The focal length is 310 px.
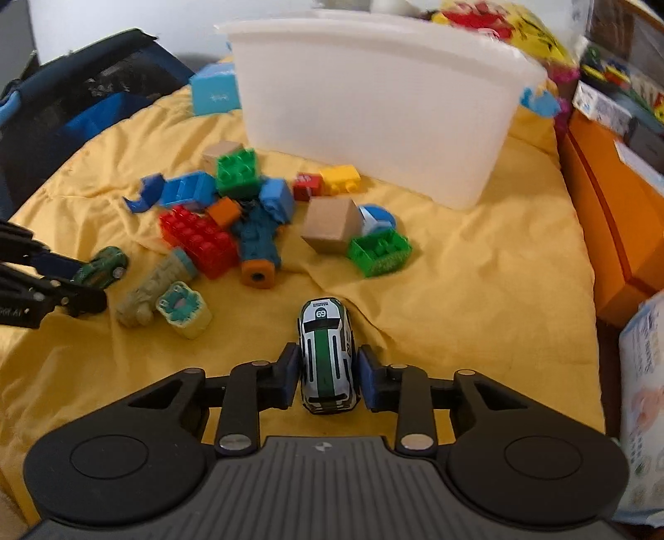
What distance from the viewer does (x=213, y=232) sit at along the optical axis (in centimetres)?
18.8

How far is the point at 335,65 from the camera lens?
18.6 centimetres

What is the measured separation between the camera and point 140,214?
22.7 centimetres

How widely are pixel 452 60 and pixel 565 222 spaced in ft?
0.609

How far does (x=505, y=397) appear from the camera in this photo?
0.231 feet

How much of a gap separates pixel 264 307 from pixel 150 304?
0.072m

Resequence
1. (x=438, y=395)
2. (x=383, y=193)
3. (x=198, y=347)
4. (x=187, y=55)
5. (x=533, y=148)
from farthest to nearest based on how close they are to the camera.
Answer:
1. (x=187, y=55)
2. (x=533, y=148)
3. (x=383, y=193)
4. (x=198, y=347)
5. (x=438, y=395)

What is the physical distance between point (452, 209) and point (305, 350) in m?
0.178

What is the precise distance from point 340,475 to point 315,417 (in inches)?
3.65

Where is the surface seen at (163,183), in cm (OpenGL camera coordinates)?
(-14.7, 8.5, -23.6)

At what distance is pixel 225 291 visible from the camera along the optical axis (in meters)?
0.184

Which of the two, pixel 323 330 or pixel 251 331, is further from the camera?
pixel 251 331

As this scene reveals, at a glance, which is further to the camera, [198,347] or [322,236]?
[322,236]

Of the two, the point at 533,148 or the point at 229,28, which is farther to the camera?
the point at 533,148

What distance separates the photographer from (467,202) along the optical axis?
22.9cm

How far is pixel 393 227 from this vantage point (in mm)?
213

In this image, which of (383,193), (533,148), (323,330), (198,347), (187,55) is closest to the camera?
(323,330)

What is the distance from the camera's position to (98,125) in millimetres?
473

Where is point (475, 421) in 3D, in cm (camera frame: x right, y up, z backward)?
(3.4, -3.3, -6.0)

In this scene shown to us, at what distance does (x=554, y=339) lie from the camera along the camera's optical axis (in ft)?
0.521

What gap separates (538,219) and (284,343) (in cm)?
23.9

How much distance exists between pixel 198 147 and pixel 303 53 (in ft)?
0.522

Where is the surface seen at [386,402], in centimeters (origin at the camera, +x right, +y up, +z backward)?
(1.8, -3.9, -9.2)
